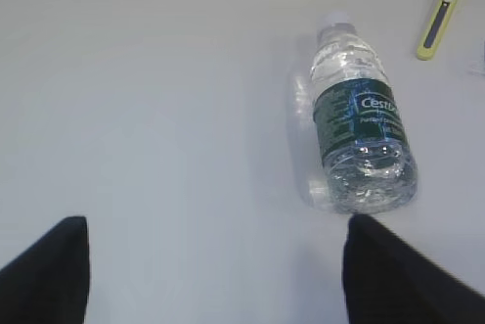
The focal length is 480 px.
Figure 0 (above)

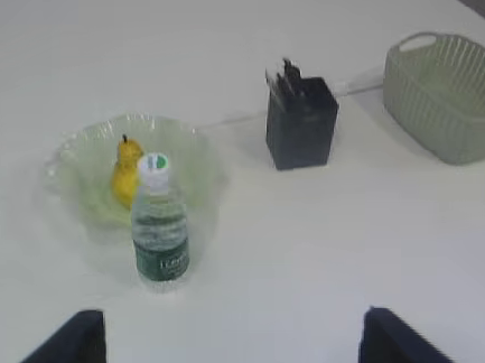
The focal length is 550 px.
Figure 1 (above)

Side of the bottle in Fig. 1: left.
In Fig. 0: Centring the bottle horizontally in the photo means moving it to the left.
